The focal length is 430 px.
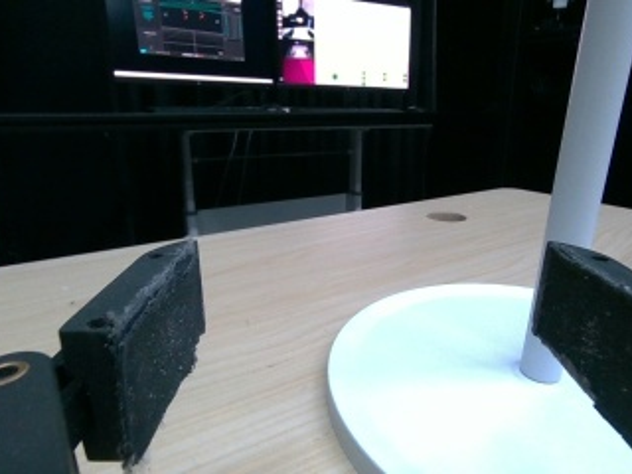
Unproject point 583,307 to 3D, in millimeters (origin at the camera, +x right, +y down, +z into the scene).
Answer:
(53, 14, 83)

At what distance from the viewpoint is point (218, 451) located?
17.7cm

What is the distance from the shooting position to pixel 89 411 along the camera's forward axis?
6.6 centimetres

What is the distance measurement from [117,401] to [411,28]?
4.090 ft

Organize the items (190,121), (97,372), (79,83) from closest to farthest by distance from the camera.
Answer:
(97,372) → (190,121) → (79,83)

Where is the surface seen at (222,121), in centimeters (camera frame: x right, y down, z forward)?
(-19.1, -23.6, 88.3)

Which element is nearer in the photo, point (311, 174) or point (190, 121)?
point (190, 121)

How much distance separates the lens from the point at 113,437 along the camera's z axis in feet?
0.220

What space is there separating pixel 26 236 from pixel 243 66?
822mm

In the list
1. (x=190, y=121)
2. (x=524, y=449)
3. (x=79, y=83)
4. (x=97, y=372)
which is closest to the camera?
(x=97, y=372)

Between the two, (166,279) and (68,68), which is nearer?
(166,279)

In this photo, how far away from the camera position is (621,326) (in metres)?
0.073

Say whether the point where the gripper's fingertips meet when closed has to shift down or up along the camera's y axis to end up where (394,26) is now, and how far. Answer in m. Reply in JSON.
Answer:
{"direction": "up", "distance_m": 0.555}

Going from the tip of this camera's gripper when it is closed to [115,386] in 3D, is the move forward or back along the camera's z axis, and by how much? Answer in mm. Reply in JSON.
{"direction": "back", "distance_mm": 49}

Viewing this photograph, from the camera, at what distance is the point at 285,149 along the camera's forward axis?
1.355 metres

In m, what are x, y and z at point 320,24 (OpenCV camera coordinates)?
(0.013, -0.507, 1.020)

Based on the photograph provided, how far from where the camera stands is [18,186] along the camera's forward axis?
121.4 centimetres

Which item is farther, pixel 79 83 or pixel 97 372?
pixel 79 83

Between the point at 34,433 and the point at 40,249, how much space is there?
1.449 meters

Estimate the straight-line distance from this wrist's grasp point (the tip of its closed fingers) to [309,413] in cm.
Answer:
11.4

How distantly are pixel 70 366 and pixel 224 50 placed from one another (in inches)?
38.79

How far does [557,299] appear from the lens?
0.299 ft

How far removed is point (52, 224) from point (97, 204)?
0.441 ft

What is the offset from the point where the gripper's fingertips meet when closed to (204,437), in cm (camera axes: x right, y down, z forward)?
(-6.2, 7.9, 7.2)

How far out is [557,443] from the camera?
6.40 inches

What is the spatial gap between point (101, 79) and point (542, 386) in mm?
1223

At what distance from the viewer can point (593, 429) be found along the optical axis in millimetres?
169
